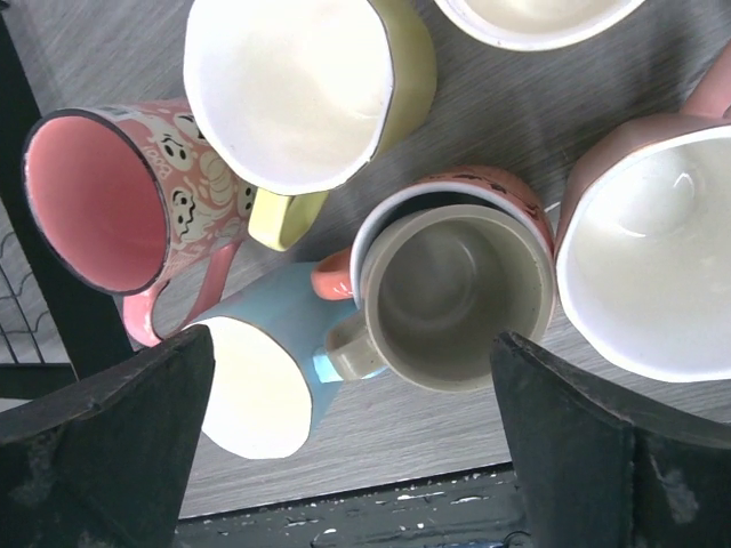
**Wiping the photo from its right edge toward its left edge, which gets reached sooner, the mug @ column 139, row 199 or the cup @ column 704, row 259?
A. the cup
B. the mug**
A

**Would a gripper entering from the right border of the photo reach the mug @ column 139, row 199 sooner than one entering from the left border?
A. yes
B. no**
B

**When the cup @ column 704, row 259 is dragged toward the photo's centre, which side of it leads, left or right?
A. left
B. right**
A

